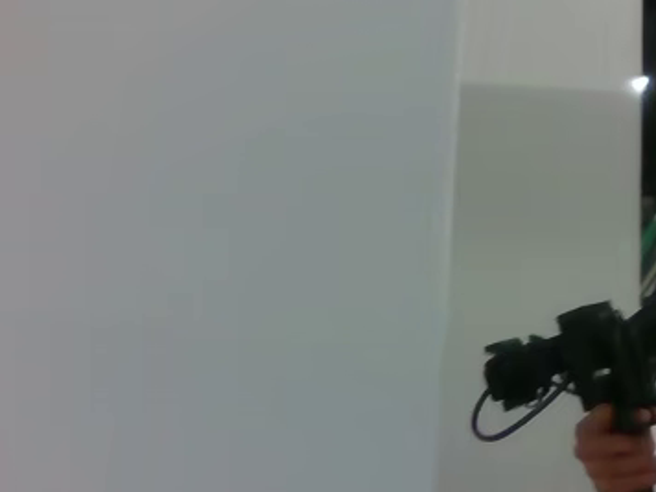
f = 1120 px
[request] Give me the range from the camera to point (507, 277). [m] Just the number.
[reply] 1.81
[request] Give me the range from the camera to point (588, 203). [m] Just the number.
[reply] 1.85
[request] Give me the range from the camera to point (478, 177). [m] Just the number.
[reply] 1.86
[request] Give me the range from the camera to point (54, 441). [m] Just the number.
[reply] 0.82
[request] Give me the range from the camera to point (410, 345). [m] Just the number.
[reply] 0.85
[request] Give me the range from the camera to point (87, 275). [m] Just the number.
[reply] 0.87
